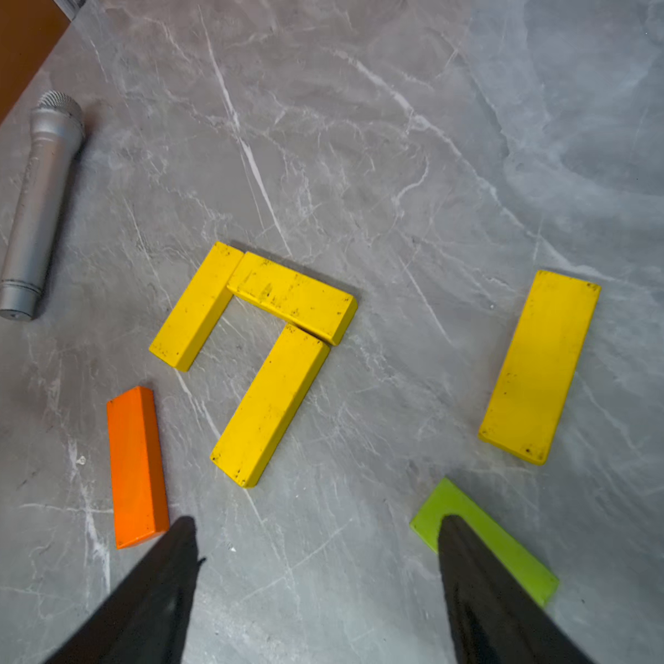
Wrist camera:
Out of the bright yellow rectangular bar located at (198, 310) and the lime green bar located at (449, 501), the one further from the camera is the bright yellow rectangular bar.
The bright yellow rectangular bar located at (198, 310) has a width of 32 millimetres.
The real width of the orange block is roughly 33 millimetres.
The actual length of the bright yellow rectangular bar located at (198, 310) is close to 89 millimetres.
A string stretched from the bright yellow rectangular bar located at (198, 310) to the orange block located at (139, 492) would measure 114 millimetres.
The orange block sits 231 millimetres from the camera.
